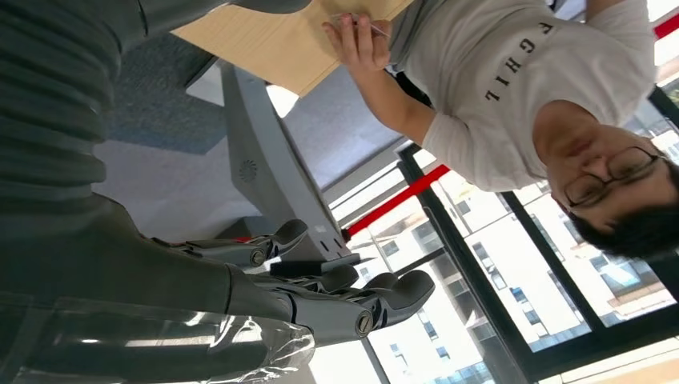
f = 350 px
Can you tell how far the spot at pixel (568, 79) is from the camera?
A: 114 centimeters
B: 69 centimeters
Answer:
B
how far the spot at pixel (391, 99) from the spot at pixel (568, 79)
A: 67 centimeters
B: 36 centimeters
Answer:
B
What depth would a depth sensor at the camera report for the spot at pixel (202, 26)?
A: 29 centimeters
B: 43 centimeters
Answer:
B
